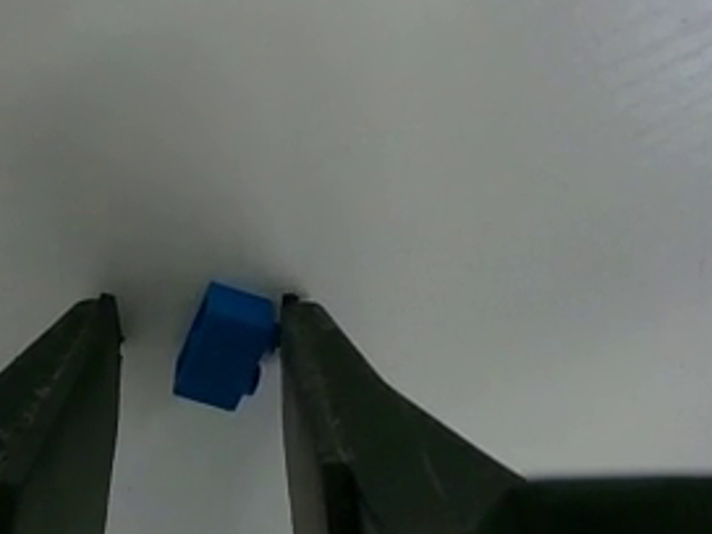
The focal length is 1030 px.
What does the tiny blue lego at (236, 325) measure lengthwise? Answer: ~0.017 m
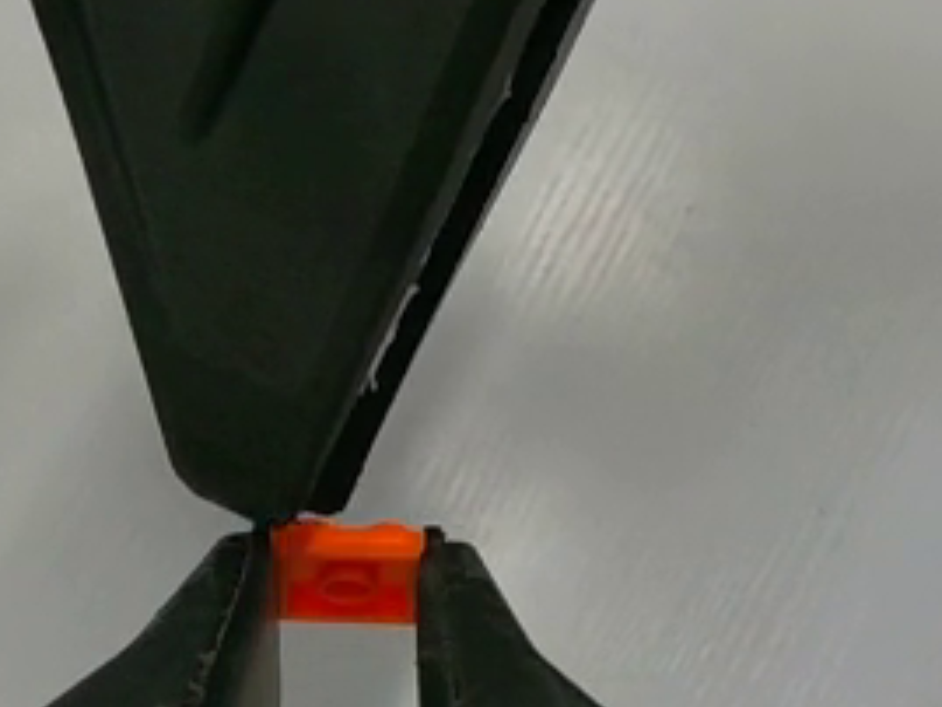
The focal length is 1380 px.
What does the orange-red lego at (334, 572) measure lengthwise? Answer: ~0.014 m
